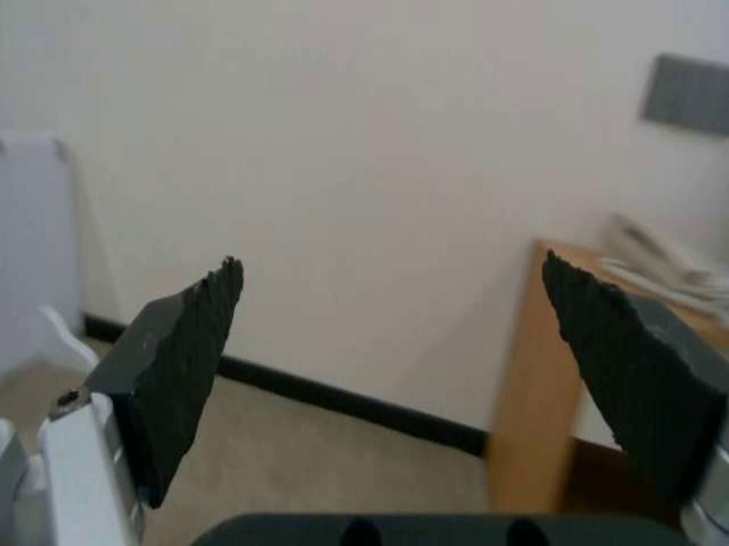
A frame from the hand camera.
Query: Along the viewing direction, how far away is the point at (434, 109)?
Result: 756 millimeters
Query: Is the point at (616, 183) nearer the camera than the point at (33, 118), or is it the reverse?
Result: the point at (616, 183)
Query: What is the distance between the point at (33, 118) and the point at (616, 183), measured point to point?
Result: 1329 millimeters
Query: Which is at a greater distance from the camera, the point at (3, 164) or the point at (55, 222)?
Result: the point at (55, 222)
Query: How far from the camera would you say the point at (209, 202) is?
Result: 881 millimeters
